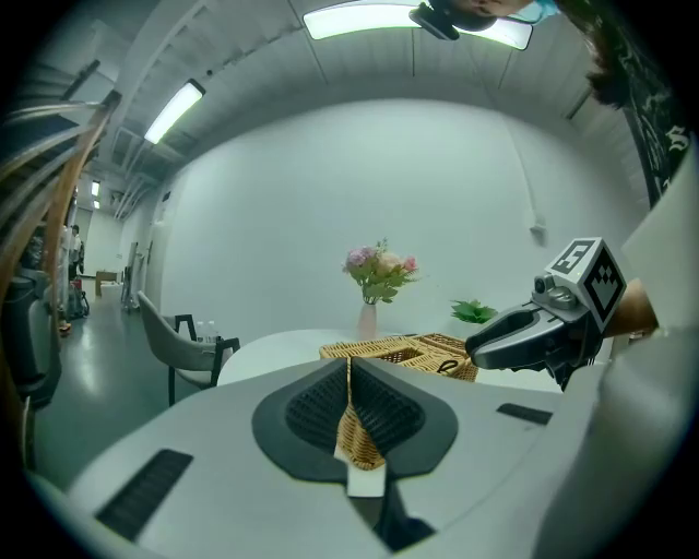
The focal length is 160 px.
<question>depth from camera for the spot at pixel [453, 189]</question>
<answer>approx. 0.689 m</answer>
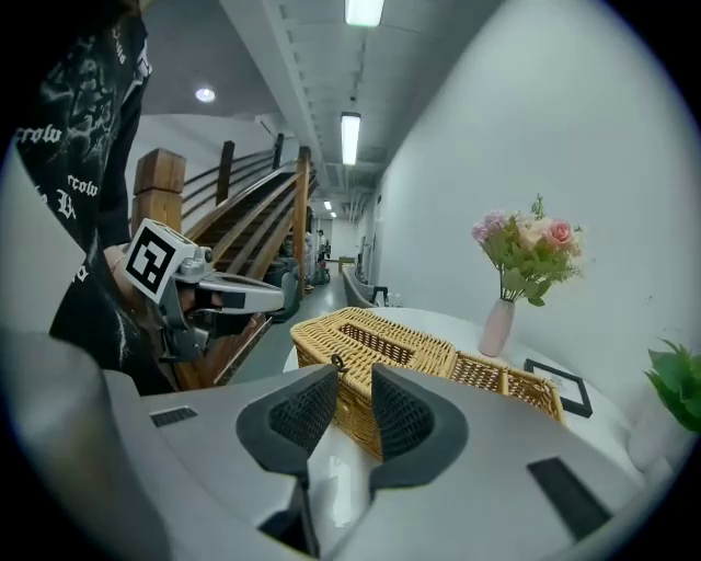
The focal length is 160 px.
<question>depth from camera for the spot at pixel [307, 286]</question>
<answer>approx. 3.027 m</answer>
